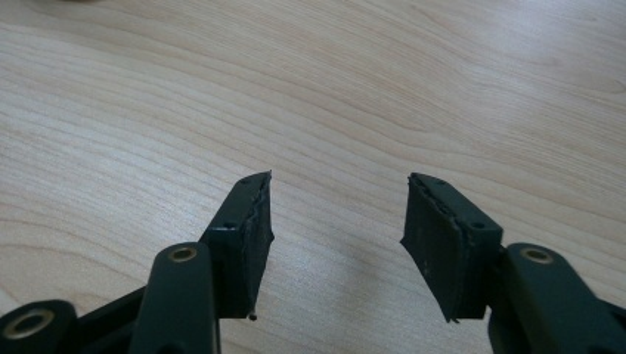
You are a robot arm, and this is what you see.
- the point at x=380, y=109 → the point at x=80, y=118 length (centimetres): 14.1
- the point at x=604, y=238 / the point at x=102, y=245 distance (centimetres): 21.2
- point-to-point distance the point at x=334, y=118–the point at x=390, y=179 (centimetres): 4.1
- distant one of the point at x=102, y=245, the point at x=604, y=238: point at x=604, y=238
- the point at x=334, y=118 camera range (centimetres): 15.8
